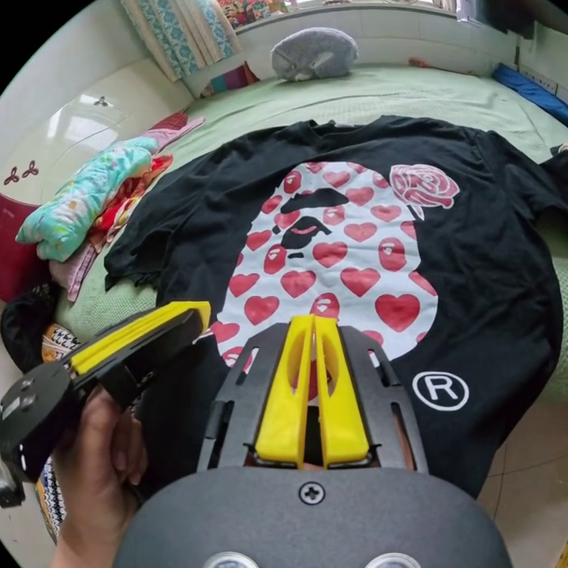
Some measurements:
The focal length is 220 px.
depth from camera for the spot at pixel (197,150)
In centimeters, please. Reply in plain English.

The z-distance from the camera to the spot at pixel (197,150) is 61.0 centimeters.

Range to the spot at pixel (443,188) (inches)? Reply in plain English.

The camera is separated from the spot at pixel (443,188) by 9.1 inches.

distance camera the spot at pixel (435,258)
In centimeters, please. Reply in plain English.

Relative to the camera, the spot at pixel (435,258) sits at a depth of 19.2 centimeters.

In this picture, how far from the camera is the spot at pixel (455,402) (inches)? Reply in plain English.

The spot at pixel (455,402) lies at roughly 4.7 inches from the camera.

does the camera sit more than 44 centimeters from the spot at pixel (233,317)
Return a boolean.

false

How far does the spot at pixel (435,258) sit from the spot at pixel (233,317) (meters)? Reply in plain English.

As the crow flies, the spot at pixel (233,317) to the spot at pixel (435,258) is 0.227 meters.

